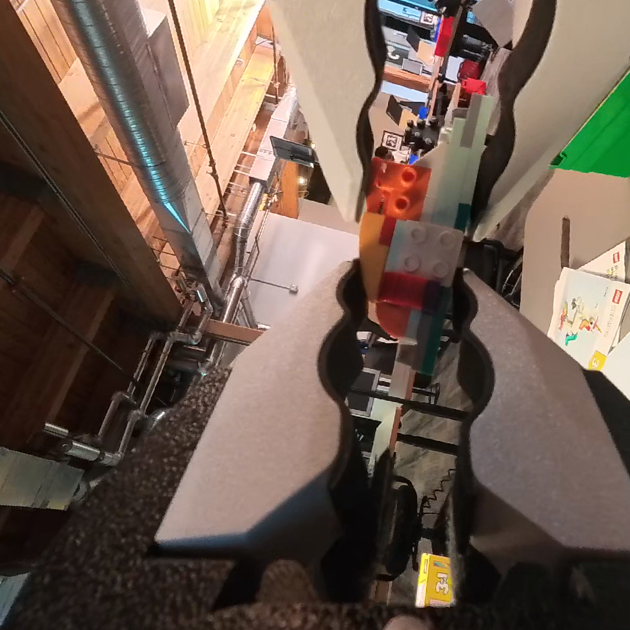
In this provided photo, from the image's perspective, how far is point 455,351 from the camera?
4.290 m

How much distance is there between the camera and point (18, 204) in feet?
11.120

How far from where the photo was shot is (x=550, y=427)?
74 mm

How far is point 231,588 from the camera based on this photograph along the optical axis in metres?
0.064

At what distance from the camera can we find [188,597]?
61 mm

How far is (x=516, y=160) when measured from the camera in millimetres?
109

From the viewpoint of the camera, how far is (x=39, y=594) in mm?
65
